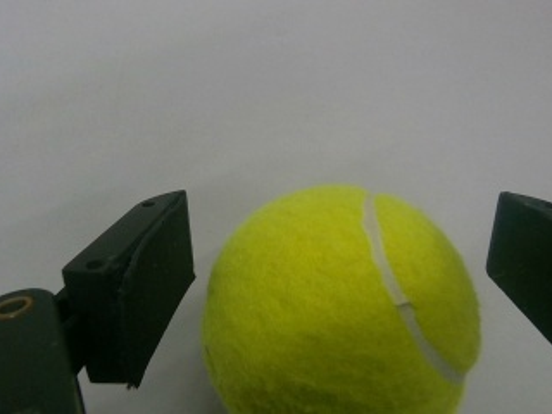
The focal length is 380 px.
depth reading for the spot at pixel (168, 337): 123 millimeters
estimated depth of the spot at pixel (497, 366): 130 millimeters
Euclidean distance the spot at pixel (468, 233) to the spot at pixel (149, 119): 136 millimeters
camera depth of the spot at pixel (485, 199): 155 millimeters
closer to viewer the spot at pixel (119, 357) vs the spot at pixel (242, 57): the spot at pixel (119, 357)
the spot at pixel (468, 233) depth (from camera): 148 millimeters
